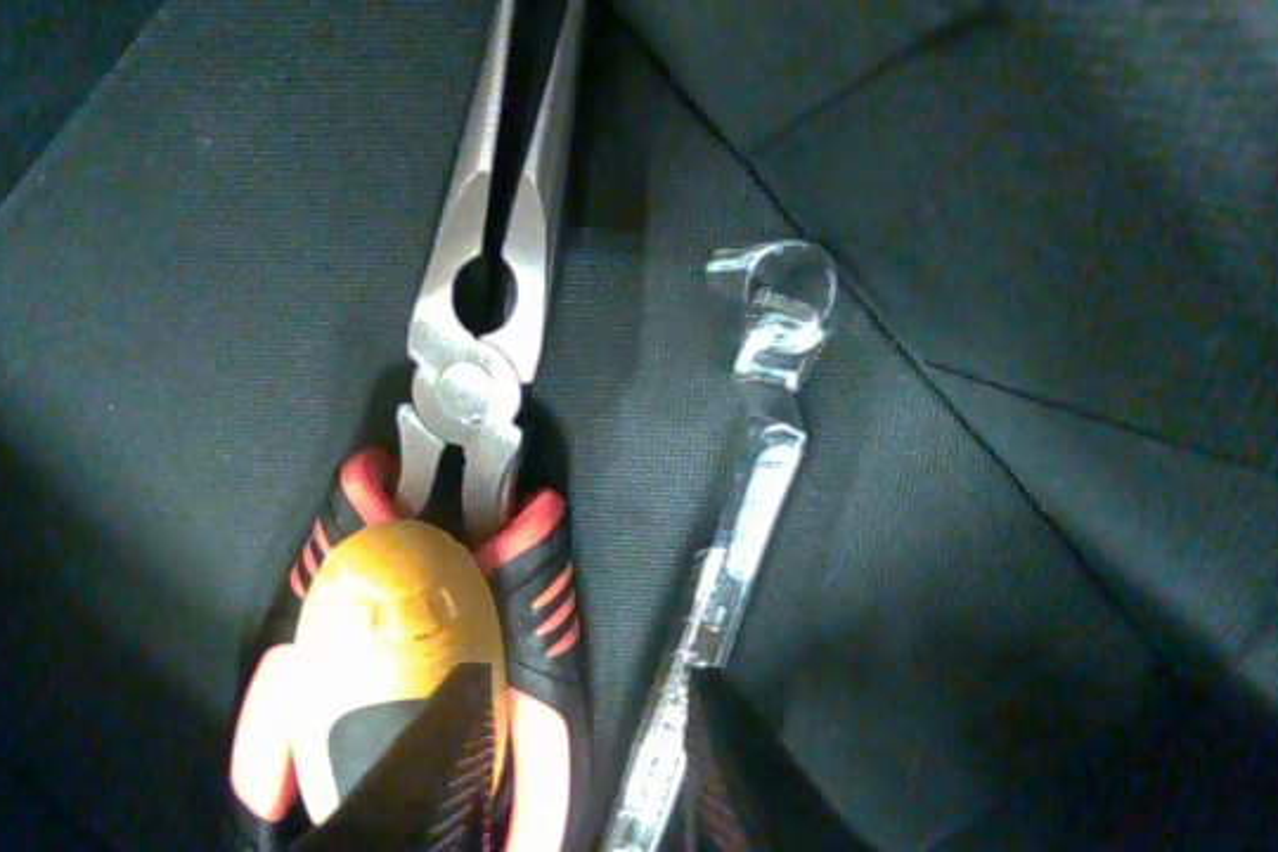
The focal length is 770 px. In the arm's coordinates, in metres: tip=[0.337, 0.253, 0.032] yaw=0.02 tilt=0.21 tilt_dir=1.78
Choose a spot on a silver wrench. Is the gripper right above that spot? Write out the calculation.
Silver wrench: at (775, 273)
Going straight down, the gripper lands at: (596, 580)
Offset right in the image ≈ 0.026 m
Offset up in the image ≈ 0.051 m
Image right, in the arm's axes = (cos(yaw), sin(yaw)) = (cos(0.02), sin(0.02)) = (1.000, 0.020)
Image up, in the arm's axes = (-sin(yaw), cos(yaw)) = (-0.020, 1.000)
Move = offset right × image right + offset up × image up = 0.026 × (1.000, 0.020) + 0.051 × (-0.020, 1.000) = (0.025, 0.052) m
New position = tip + move = (0.337, 0.253) + (0.025, 0.052) = (0.362, 0.305) m
Length of the move = √(0.025² + 0.052²) = 0.058 m
Lined up (within 0.02 m)? 0.058 ≥ 0.02, so no
